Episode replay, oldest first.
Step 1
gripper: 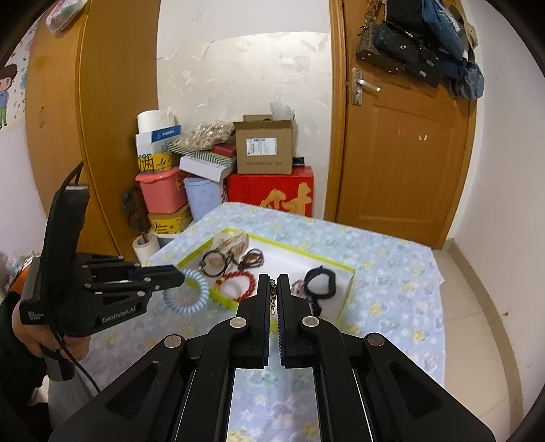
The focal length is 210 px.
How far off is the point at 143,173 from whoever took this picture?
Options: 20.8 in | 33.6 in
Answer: 33.6 in
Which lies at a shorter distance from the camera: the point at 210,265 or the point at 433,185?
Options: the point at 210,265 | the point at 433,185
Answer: the point at 210,265
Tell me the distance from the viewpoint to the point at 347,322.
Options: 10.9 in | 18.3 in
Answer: 10.9 in
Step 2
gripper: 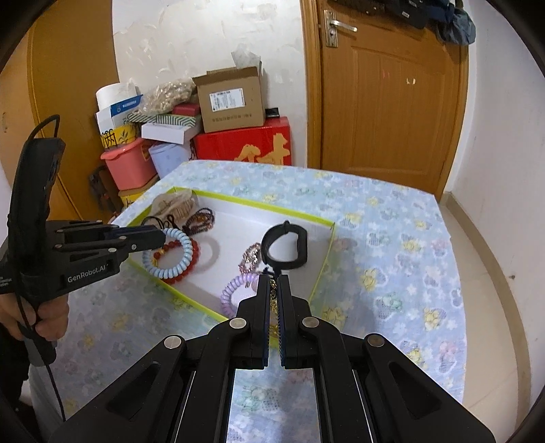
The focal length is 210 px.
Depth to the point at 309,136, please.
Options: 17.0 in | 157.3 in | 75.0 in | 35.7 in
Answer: 35.7 in
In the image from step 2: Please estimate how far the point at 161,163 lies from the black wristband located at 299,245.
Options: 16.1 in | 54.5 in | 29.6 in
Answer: 29.6 in
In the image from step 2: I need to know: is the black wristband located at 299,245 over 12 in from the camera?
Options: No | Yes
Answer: No
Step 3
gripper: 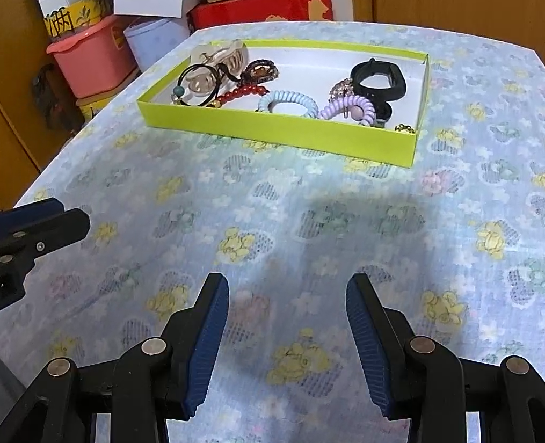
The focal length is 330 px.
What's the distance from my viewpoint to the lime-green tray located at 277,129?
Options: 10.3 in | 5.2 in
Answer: 10.3 in
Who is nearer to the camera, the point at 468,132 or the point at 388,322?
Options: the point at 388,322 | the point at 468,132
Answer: the point at 388,322
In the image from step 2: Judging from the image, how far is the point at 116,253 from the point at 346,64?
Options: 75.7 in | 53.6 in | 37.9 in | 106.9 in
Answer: 37.9 in
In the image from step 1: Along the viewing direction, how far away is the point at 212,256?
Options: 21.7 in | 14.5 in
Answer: 14.5 in
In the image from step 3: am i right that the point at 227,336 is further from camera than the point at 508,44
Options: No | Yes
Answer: No
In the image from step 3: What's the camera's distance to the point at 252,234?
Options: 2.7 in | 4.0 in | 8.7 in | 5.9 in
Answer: 8.7 in
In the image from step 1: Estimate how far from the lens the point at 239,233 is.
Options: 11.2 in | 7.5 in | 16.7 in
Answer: 16.7 in
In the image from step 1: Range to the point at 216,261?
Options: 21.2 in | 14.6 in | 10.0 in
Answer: 14.6 in
